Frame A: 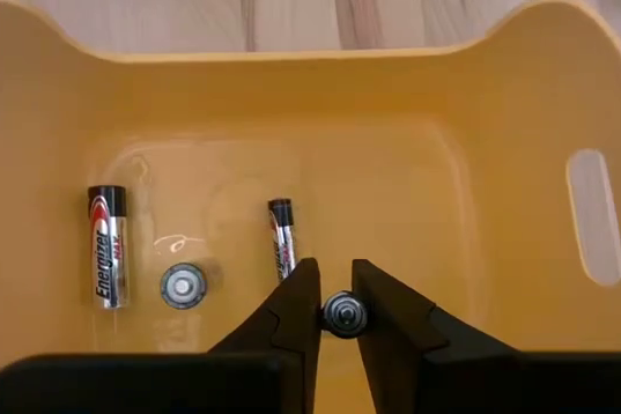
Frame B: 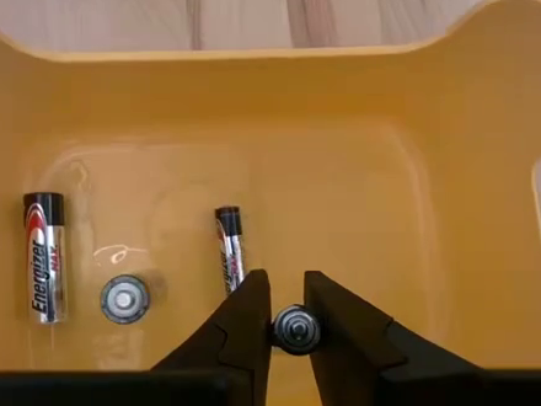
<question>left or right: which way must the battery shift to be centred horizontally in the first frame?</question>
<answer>right</answer>
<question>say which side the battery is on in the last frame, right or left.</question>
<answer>left</answer>
